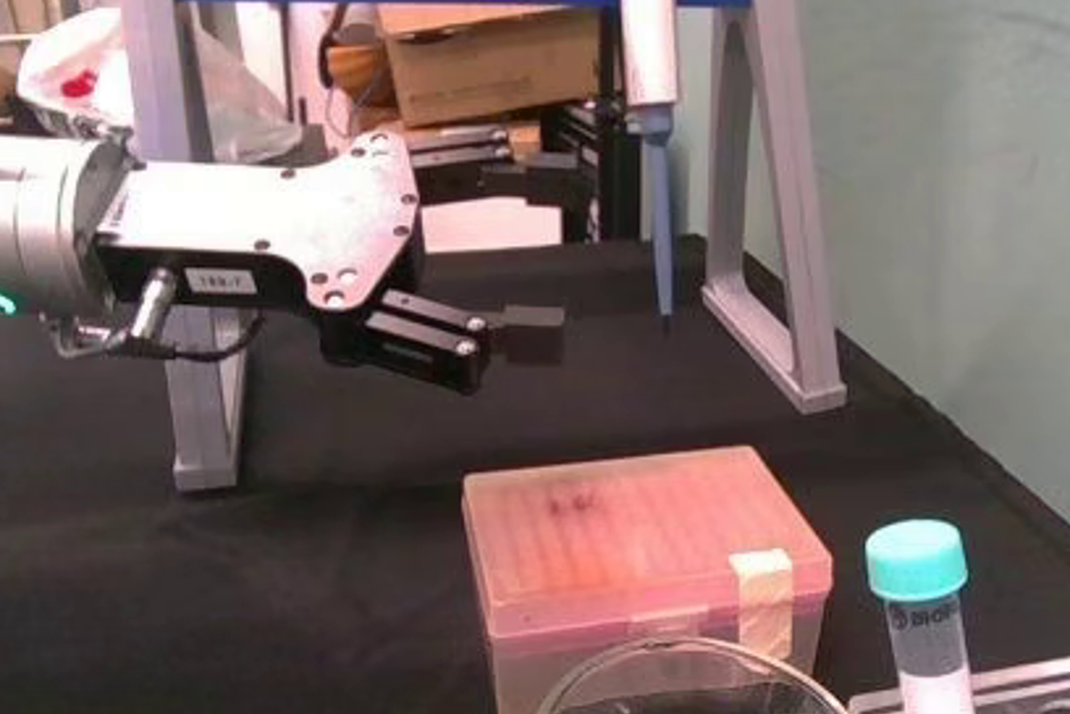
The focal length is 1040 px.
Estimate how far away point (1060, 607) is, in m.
0.412
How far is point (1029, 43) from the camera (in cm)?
83.0
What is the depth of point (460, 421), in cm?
53.6
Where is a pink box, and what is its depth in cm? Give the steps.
Location: (596, 557)
Edge pixels: (482, 605), (823, 547)
Apparent size = √((823 - 482)² + (605 - 547)²) = 346 px
True size ≈ 11.7 cm
Distance = focal length · true size / apparent size = 1040 · 11.7 / 346 = 35.2 cm
